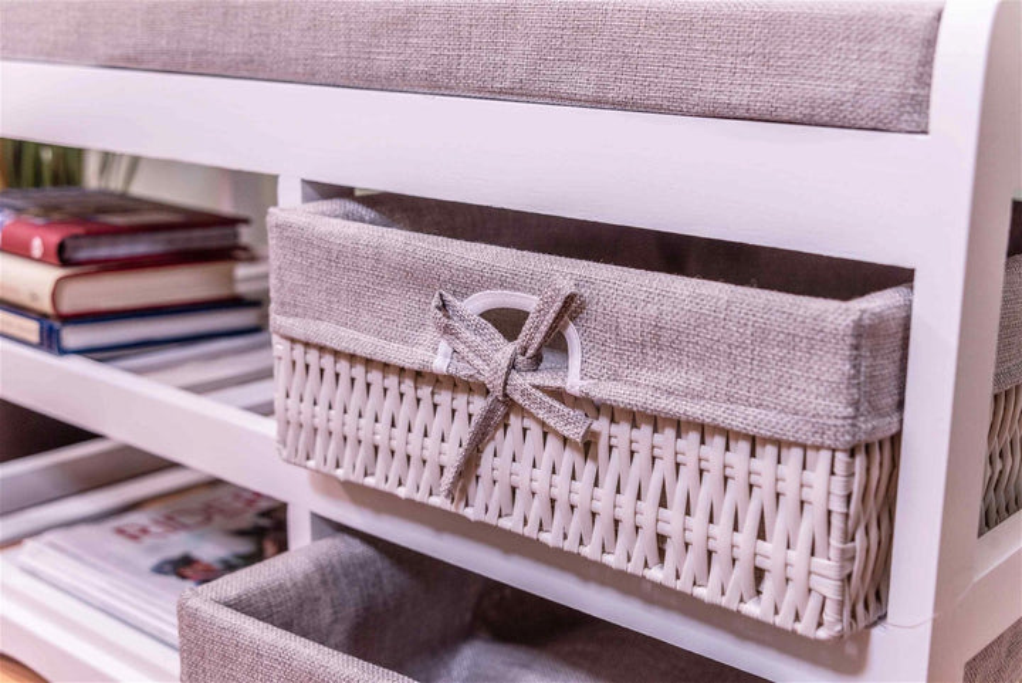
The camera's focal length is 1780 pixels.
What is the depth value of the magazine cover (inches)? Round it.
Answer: 51 inches
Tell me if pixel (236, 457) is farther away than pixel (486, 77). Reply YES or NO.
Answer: YES
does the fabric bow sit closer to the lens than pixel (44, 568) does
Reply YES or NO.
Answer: YES
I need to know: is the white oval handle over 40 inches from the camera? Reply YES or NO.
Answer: NO
